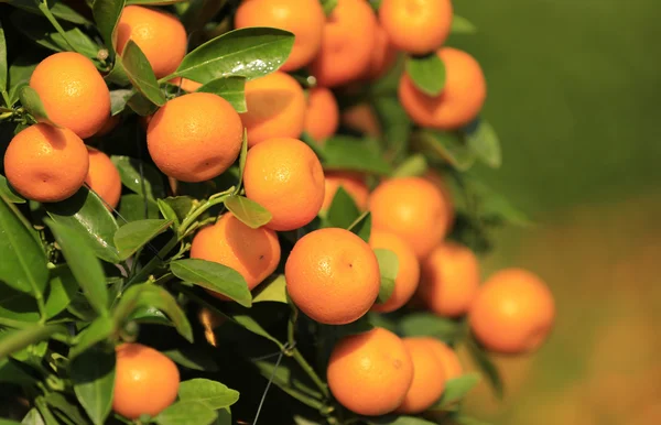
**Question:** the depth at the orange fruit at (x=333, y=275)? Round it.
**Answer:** 0.55 metres.

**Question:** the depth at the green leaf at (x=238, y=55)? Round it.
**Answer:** 0.59 metres.

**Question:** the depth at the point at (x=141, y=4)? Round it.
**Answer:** 0.59 metres.

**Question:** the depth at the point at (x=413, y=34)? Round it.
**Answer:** 0.69 metres.

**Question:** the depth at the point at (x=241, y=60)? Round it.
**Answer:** 0.59 metres.

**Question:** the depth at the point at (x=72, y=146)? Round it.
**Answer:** 0.54 metres.

